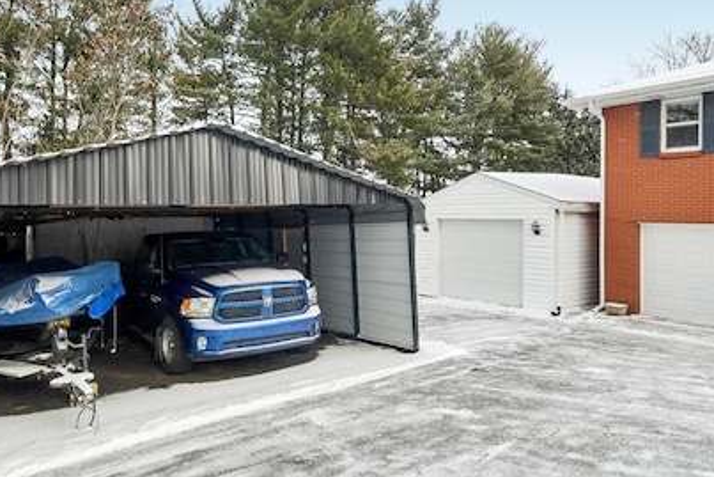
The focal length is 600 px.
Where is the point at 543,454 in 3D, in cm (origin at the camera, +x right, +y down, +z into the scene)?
(160, 185, 530)

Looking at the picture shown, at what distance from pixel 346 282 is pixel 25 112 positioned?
1135 centimetres

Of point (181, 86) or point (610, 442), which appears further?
point (181, 86)

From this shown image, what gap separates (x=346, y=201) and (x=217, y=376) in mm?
2943

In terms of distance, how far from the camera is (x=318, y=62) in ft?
70.4

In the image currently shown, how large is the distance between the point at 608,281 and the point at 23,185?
38.4ft

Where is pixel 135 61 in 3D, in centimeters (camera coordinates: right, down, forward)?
(-639, -511, 1687)

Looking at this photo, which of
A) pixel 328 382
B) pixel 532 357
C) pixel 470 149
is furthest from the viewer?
pixel 470 149

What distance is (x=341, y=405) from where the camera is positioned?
6.83 metres

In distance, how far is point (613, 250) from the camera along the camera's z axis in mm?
13322

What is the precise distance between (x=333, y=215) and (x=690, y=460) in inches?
267

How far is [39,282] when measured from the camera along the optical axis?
21.1 feet

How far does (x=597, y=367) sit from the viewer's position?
28.1ft

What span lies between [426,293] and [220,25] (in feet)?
40.5

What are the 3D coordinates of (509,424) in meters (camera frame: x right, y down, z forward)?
(1.52, 1.85, 6.11)

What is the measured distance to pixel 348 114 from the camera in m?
22.7

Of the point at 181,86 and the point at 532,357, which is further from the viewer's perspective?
the point at 181,86

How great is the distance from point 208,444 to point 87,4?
49.1 ft

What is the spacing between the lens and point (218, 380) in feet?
25.6

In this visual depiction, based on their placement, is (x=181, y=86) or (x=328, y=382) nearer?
(x=328, y=382)

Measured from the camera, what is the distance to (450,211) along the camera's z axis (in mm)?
15661

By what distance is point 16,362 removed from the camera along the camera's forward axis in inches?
267

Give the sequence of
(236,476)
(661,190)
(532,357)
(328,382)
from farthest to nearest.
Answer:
(661,190) > (532,357) > (328,382) > (236,476)
